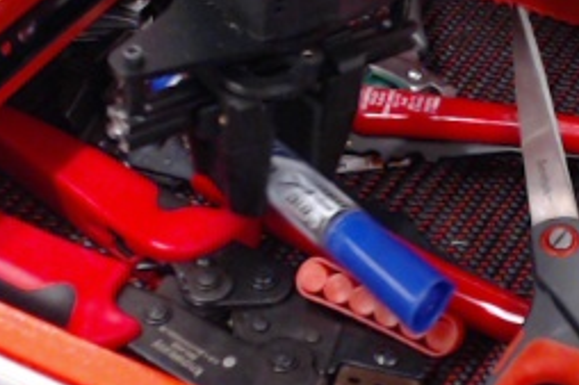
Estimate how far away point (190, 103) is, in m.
0.381
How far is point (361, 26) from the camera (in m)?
0.419
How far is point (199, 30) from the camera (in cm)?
37.5
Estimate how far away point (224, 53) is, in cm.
37.1
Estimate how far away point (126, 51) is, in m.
0.364
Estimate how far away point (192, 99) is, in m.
0.382
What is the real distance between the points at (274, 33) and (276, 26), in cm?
0.2
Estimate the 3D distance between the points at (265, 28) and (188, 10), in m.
0.025
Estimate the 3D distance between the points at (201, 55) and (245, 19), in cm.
1.6
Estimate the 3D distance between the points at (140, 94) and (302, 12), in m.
0.049
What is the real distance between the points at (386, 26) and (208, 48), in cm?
6.8
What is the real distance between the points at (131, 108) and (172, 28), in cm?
2.4
